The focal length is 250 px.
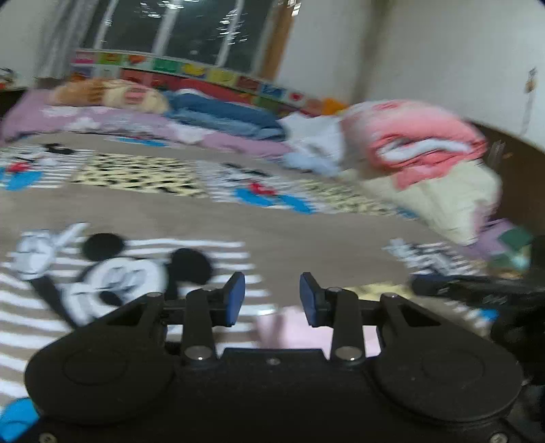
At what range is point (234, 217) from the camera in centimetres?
41.6

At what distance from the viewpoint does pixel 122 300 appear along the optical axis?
0.19 metres

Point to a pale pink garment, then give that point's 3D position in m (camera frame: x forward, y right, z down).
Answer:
[292, 329], at (0.215, 0.017, 0.100)

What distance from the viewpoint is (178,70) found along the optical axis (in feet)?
3.95

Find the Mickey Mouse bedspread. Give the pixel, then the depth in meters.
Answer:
(272, 232), 0.408 meters

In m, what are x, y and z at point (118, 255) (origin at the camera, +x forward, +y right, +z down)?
(0.237, -0.170, 0.041)

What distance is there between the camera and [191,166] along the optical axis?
0.65 m

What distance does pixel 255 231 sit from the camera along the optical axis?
39.4 centimetres

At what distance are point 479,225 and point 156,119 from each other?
1.33m

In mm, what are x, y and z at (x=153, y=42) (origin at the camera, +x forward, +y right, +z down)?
(1099, -712, -1039)

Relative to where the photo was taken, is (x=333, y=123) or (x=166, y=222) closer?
(x=166, y=222)

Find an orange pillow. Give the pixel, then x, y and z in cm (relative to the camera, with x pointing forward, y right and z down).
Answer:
(109, 93), at (82.5, -71.4, -54.0)

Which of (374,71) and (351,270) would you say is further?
(374,71)

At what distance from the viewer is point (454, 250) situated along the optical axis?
59.2 centimetres

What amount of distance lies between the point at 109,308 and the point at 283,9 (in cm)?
191.1

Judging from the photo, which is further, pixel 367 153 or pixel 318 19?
pixel 318 19

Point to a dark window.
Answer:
(191, 27)

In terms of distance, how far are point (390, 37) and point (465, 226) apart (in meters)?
1.66

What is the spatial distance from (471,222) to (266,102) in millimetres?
1346

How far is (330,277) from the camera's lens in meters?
0.33

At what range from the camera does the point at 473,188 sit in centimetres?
74.9
